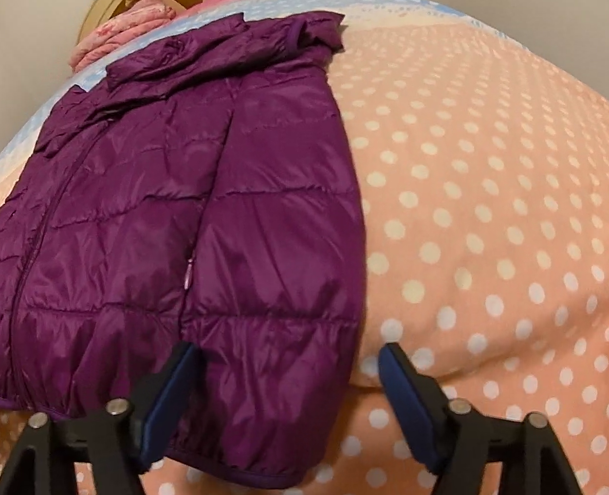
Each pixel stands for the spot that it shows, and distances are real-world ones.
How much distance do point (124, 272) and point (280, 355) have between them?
81mm

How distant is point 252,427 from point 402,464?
62mm

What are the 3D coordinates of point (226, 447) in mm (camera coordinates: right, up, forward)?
(-28, -72, 89)

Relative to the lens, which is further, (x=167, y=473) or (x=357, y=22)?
(x=357, y=22)

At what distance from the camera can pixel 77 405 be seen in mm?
97

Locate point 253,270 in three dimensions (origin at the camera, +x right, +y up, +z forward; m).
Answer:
(-0.020, -0.009, 0.118)

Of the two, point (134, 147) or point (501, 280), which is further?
point (134, 147)

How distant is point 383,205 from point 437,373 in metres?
0.079

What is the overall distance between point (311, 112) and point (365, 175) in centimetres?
5.8

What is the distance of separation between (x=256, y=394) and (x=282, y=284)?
0.139ft

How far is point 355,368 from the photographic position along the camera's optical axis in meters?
0.108

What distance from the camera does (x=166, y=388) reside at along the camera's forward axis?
0.251 ft

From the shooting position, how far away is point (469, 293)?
10.9cm

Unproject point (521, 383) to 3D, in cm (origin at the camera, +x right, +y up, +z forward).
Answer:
(9.9, -5.8, 9.8)

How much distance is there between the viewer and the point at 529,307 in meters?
0.101

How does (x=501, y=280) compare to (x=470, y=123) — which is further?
(x=470, y=123)

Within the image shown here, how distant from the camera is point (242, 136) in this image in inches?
6.62

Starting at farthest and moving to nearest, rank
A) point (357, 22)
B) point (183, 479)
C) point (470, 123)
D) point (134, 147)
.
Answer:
point (357, 22) > point (134, 147) > point (470, 123) > point (183, 479)

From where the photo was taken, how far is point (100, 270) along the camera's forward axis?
0.416 feet

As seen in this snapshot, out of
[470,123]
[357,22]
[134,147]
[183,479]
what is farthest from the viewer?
[357,22]

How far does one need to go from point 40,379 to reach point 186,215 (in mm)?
125

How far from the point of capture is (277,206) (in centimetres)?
13.3

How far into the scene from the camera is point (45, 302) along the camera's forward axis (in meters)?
0.121
